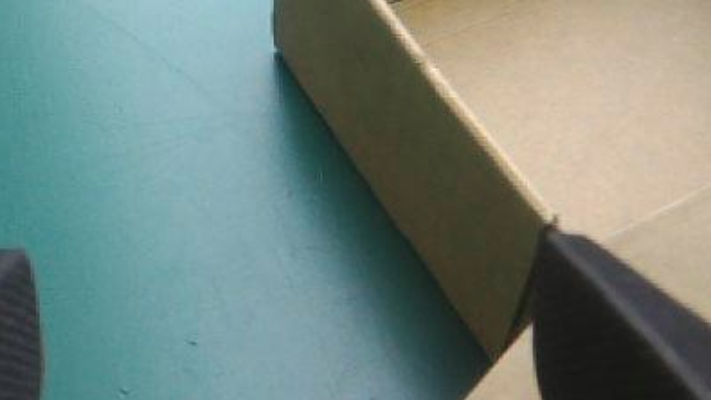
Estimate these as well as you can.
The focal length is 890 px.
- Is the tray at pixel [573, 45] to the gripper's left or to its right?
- right
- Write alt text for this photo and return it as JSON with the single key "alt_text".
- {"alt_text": "Close view of an open brown cardboard box on a teal surface, with two dark gripper fingers at the lower edges."}
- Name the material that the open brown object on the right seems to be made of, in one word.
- Cardboard
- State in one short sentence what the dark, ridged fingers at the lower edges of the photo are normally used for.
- They are used to grip and pick up objects.
